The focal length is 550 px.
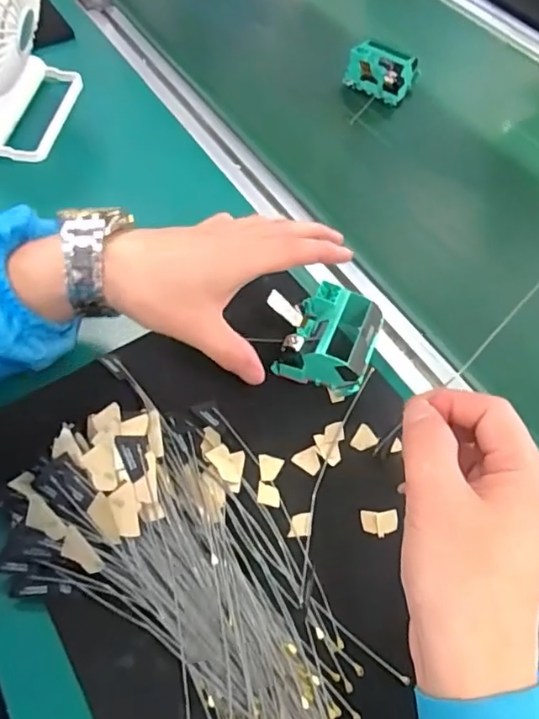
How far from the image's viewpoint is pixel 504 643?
0.197 meters

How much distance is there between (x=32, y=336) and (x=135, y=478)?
0.336 feet

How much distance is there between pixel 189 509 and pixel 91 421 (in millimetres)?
80

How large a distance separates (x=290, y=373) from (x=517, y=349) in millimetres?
201

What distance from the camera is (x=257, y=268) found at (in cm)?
34.3

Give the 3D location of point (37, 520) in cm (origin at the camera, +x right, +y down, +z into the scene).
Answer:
(-12.7, 9.0, 32.7)

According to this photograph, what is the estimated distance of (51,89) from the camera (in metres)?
0.616

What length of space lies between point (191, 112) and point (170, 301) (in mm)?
373

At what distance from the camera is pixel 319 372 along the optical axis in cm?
38.2

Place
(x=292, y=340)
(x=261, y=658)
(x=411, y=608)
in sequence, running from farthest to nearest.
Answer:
(x=292, y=340)
(x=261, y=658)
(x=411, y=608)

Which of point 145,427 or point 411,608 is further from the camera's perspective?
point 145,427

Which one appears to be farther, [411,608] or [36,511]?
[36,511]

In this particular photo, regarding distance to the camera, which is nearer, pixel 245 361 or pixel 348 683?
pixel 348 683

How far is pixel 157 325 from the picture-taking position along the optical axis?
334mm

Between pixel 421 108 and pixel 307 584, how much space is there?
0.513 meters

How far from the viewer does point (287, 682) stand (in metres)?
0.284

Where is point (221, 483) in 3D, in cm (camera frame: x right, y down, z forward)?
(-2.7, 7.6, 34.8)

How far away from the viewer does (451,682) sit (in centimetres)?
19.8

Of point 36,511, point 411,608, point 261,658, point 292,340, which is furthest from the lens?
point 292,340

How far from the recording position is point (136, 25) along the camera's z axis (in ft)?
2.295

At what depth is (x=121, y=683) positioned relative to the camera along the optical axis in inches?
11.97

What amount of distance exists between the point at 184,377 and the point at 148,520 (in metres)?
0.112

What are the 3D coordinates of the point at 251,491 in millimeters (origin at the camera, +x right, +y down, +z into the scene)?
(-9, 82, 350)
